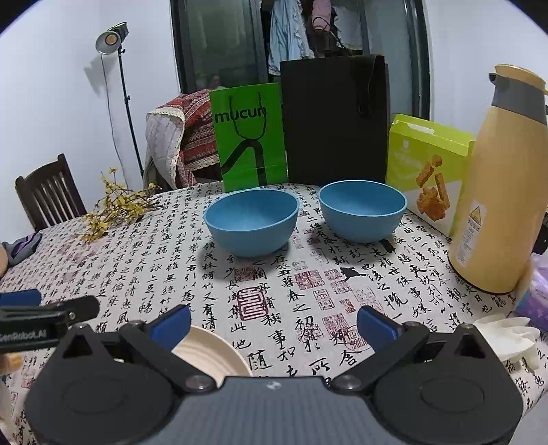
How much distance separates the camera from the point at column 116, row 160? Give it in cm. 165.7
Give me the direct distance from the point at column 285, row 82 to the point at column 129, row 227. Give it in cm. 52.7
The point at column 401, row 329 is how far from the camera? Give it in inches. 3.5
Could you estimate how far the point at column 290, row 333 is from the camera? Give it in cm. 27.9
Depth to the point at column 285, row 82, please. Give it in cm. 53.0
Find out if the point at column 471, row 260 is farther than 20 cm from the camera yes
